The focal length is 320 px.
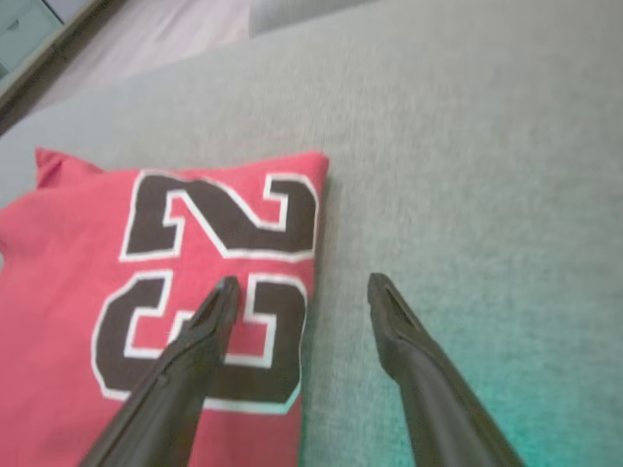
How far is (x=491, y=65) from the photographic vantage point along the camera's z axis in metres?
0.158

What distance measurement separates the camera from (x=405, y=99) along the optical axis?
0.163m

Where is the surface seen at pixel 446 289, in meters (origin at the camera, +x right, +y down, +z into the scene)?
(0.045, 0.019, 0.107)

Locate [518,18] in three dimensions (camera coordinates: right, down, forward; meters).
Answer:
(0.109, -0.113, 0.175)

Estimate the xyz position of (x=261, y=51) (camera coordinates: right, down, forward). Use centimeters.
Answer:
(-3.9, -14.1, 25.6)

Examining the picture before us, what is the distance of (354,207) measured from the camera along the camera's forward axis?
0.446 feet

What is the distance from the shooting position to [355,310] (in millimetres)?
113

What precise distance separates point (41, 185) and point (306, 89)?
0.170m

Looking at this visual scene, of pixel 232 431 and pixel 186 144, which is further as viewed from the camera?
pixel 186 144

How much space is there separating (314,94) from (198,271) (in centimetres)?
13.4

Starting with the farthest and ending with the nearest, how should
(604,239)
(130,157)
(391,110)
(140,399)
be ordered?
(130,157)
(391,110)
(604,239)
(140,399)

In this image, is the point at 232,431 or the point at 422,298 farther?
the point at 422,298

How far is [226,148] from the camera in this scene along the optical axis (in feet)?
0.618

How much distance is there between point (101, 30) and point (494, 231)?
9.220 ft

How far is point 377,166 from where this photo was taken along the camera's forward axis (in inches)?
5.66

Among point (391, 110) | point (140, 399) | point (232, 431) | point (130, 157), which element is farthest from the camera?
point (130, 157)

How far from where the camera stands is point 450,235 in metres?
0.116

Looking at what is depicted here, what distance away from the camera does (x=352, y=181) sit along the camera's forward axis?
5.64 inches

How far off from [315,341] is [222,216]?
55 millimetres

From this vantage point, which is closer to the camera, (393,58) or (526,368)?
(526,368)

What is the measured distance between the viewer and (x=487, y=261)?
10.8 cm

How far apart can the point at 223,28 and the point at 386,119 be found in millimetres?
1517

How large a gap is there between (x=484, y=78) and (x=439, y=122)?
0.033 metres
